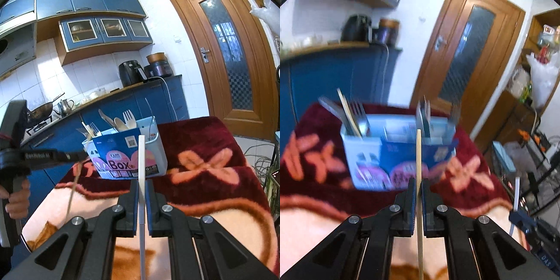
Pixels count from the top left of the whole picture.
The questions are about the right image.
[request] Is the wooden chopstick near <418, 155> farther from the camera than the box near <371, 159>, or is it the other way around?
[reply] Probably the box.
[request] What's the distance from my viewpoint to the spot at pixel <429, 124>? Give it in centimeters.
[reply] 18.9 cm from the camera.
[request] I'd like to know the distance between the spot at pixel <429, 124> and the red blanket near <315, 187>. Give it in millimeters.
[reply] My estimate is 237 mm.
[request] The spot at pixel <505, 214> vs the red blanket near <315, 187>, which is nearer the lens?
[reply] Pretty sure it's the red blanket near <315, 187>.
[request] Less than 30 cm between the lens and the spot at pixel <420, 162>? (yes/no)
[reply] yes
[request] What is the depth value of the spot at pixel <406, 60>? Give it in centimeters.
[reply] Close to 132.3 cm.
